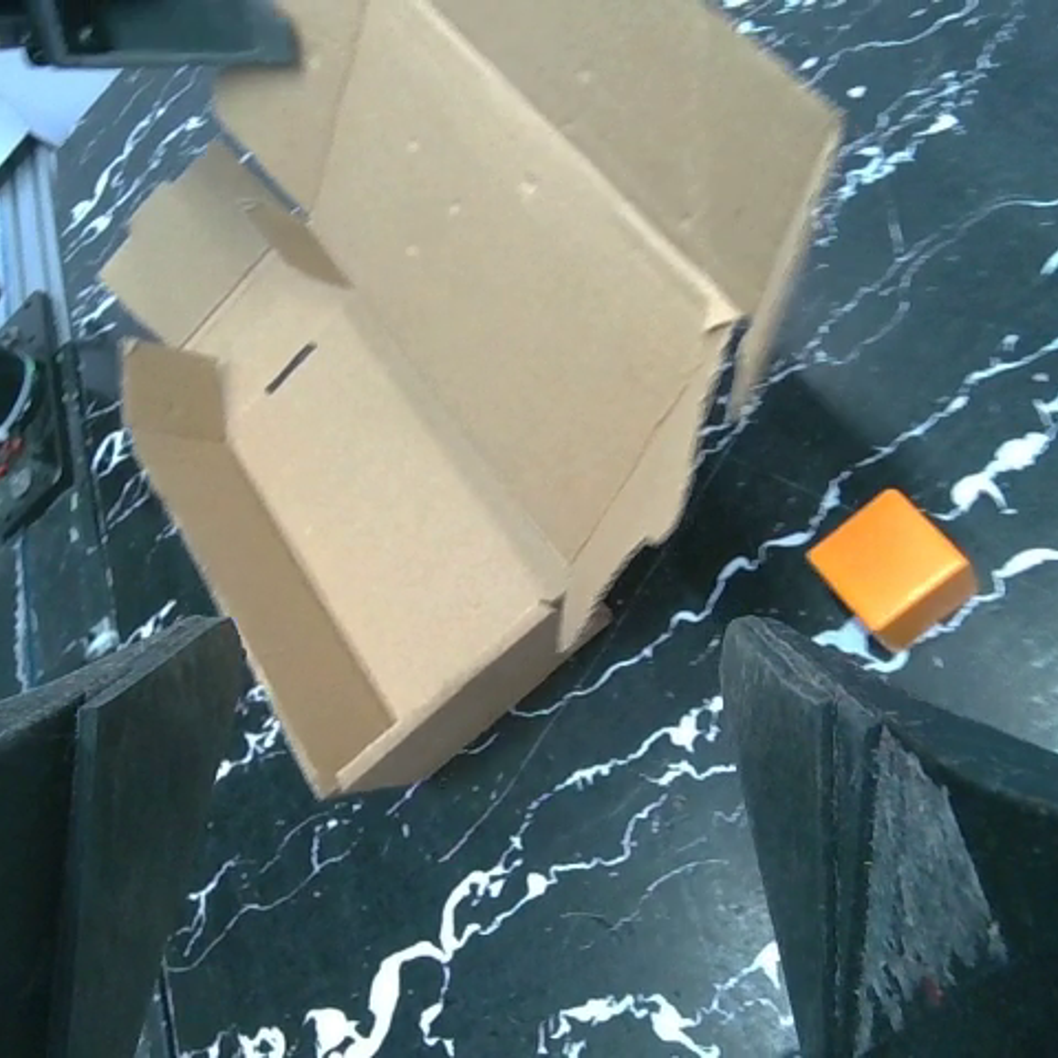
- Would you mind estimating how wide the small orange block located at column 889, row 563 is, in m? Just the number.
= 0.037
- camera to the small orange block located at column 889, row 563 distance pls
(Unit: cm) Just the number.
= 22.1
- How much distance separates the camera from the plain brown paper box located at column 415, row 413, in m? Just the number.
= 0.360
